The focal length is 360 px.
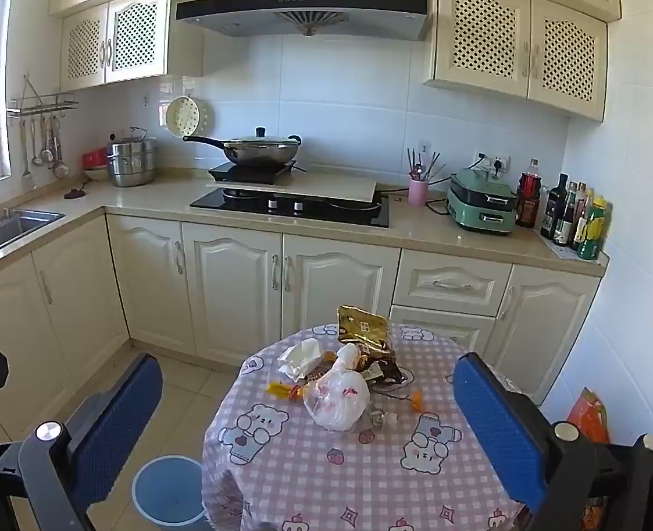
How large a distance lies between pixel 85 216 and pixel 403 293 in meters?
1.262

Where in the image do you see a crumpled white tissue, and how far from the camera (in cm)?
[301,356], 66.4 cm

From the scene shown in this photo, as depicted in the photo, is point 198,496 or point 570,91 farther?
point 570,91

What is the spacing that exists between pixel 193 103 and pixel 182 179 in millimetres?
399

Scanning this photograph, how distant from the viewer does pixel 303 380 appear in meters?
0.653

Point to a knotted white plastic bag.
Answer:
(335,400)

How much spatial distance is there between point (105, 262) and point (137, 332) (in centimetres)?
41.9

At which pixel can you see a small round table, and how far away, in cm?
(364, 493), 44.5 cm

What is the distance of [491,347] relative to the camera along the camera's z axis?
127.9 cm

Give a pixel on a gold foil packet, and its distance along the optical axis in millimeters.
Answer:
(363, 324), 709 millimeters

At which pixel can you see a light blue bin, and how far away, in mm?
[171,498], 918 mm

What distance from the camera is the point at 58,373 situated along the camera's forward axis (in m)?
1.094

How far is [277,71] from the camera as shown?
1.508 metres

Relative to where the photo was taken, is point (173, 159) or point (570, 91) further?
point (173, 159)

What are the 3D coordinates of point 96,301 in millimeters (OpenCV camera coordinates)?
(-998, 164, 1328)

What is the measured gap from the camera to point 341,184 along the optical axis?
143.1cm

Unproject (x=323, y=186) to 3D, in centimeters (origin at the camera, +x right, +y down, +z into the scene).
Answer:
(-1.2, -30.5, 137.0)

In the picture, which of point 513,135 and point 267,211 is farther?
point 513,135

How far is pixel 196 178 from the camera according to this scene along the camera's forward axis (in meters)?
1.734

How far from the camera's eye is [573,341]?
3.938 feet

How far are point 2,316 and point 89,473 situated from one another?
1247 mm

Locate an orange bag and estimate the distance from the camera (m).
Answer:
(589, 414), 0.909 m

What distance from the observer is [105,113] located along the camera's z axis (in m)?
1.691
